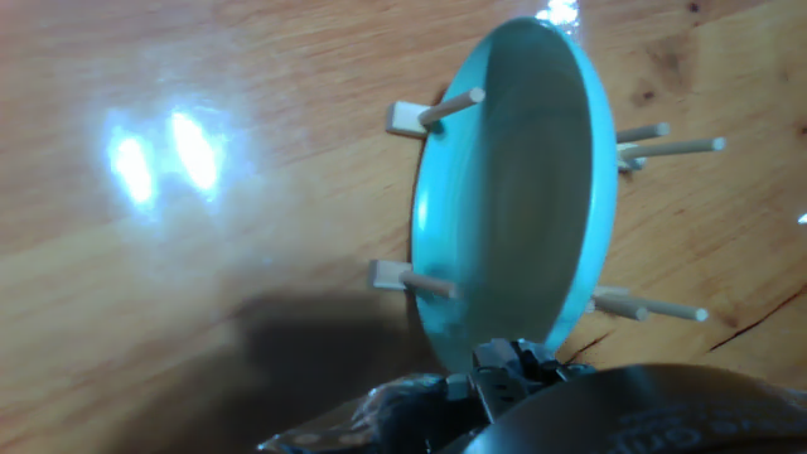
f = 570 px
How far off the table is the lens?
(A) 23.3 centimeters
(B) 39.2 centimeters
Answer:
(B)
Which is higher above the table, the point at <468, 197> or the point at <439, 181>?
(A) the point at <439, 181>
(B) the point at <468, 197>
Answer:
(B)
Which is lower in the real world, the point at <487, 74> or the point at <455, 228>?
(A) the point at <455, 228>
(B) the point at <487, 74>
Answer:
(A)
